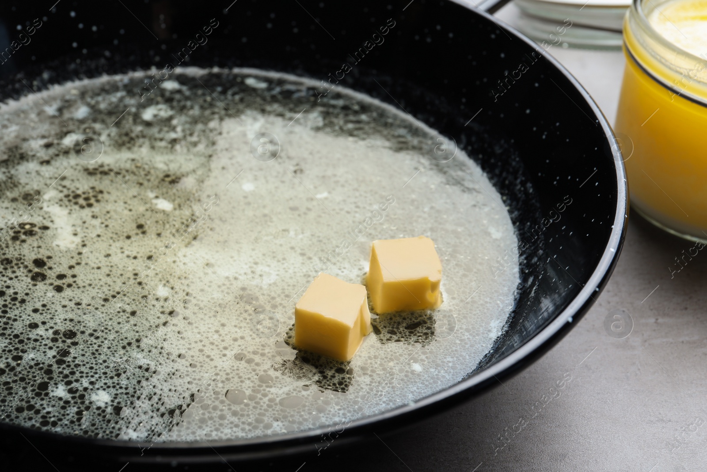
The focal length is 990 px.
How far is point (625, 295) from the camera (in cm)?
37.1
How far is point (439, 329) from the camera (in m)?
0.327
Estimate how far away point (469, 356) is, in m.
0.320
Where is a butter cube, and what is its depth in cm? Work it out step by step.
Position in the image: (332, 318)
Edge pixels: (327, 355), (338, 279)
Size in the image = √((338 - 327)² + (355 - 279)²) = 77 px
Actual size ≈ 2.4 cm
Depth = focal length · actual size / size in the image = 990 · 2.4 / 77 = 30.9 cm
